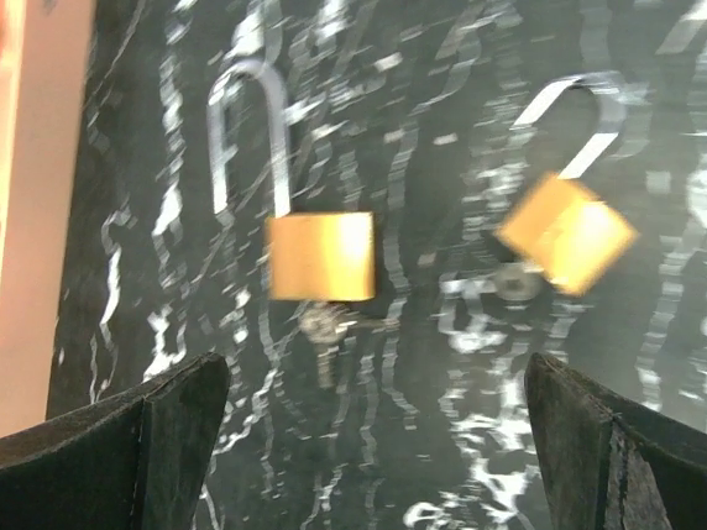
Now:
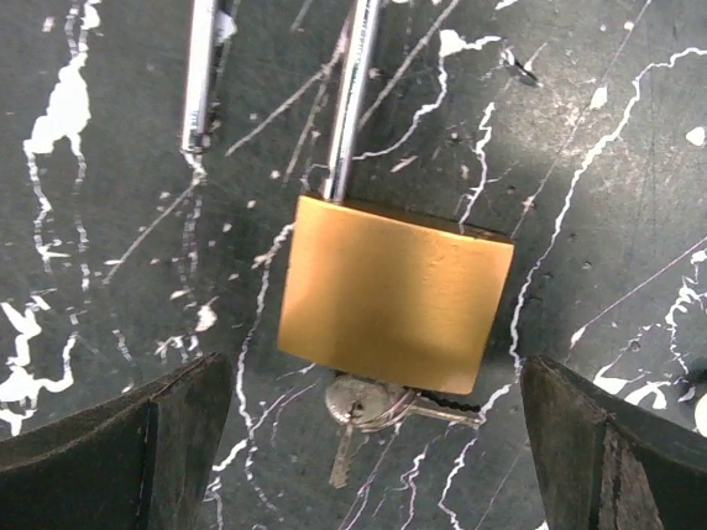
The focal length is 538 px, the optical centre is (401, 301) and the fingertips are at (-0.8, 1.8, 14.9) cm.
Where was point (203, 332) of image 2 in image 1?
[241, 308]
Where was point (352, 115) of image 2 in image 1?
[285, 176]
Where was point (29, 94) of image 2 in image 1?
[154, 207]
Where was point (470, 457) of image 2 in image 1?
[399, 352]
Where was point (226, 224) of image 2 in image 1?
[244, 245]
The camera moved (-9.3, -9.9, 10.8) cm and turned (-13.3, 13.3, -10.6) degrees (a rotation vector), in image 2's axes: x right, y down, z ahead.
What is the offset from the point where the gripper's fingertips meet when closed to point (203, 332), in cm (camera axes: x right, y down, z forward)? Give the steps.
In image 1: (241, 308)
Lens distortion: small
With the camera's turn undone = (241, 308) rotated by (13.3, -13.3, 10.6) degrees = (98, 128)
Shift in y = 128 - 332 = -204 px
Pixels from centre = 128 - 301 = -173 px
Depth = (focal length · move down - pixels from centre · move ahead) / shift = (538 · (-9.9) - (-173) · 10.8) / (-204) = (-5326.2 - (-1868.4)) / (-204) = -3457.8 / (-204) = 16.9 cm
Right of the camera = (x - centre x) · depth / focal length = (203 - 401) · 16.9 / 538 = -6.2 cm
Down from the camera = (y - centre y) · depth / focal length = (332 - 301) · 16.9 / 538 = 1.0 cm
Offset = (right, down, depth) - fingertips = (-6.2, 1.0, 16.9) - (-0.8, 1.8, 14.9) = (-5.4, -0.8, 2.0) cm
Between the fingers? no
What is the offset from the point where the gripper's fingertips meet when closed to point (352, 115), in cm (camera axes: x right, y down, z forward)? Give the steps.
In image 1: (285, 176)
Lens distortion: small
With the camera's turn undone = (285, 176) rotated by (13.3, -13.3, 10.6) degrees = (170, -19)
Shift in x = 170 - 352 = -182 px
Pixels from centre = 170 - 401 = -231 px
Depth = (focal length · move right - pixels from centre · move ahead) / shift = (538 · (-9.3) - (-231) · 10.8) / (-182) = (-5003.4 - (-2494.8)) / (-182) = -2508.6 / (-182) = 13.8 cm
Right of the camera = (x - centre x) · depth / focal length = (352 - 401) · 13.8 / 538 = -1.3 cm
Down from the camera = (y - centre y) · depth / focal length = (115 - 301) · 13.8 / 538 = -4.8 cm
Offset = (right, down, depth) - fingertips = (-1.3, -4.8, 13.8) - (-0.8, 1.8, 14.9) = (-0.5, -6.6, -1.1) cm
Between the fingers? no
